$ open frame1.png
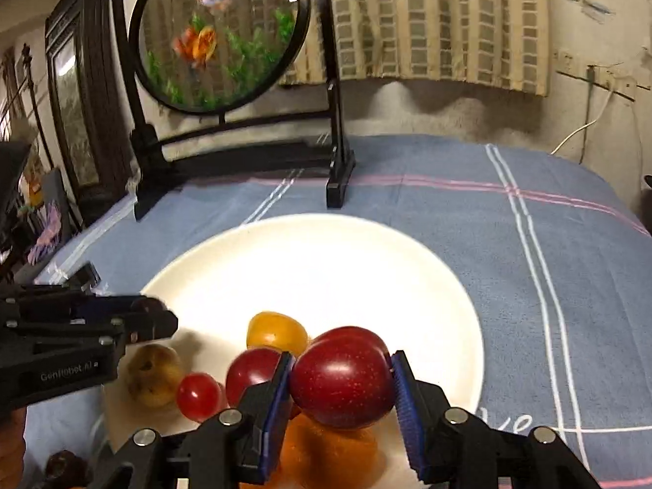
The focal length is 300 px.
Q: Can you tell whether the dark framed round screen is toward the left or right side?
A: Left
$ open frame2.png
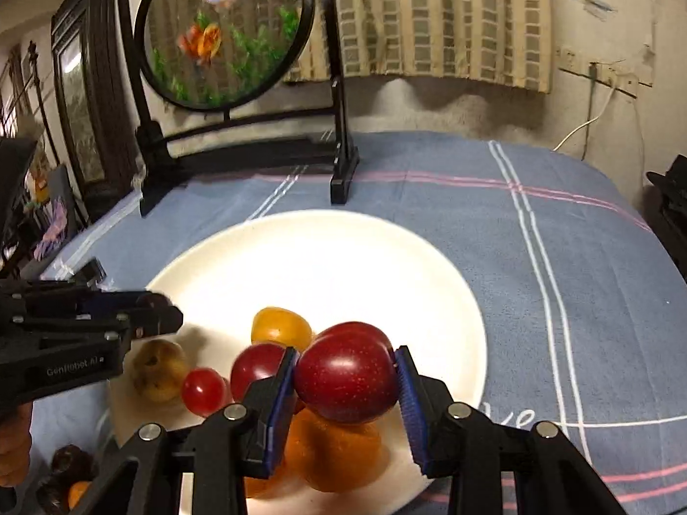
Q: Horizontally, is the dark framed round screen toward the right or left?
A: Left
